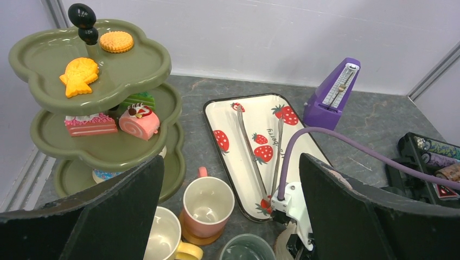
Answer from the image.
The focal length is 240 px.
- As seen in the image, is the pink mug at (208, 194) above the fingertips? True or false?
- False.
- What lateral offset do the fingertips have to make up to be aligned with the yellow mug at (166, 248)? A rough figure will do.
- It comes to 103 millimeters to the left.
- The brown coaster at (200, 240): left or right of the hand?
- Confirmed: left.
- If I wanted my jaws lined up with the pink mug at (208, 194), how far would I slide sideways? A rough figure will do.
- Estimate: 43 millimeters to the left.
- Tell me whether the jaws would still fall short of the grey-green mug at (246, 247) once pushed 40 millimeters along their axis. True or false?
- False.
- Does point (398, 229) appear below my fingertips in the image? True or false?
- True.
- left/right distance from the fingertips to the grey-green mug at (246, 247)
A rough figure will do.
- 24 millimeters to the right to line up with the grey-green mug at (246, 247).
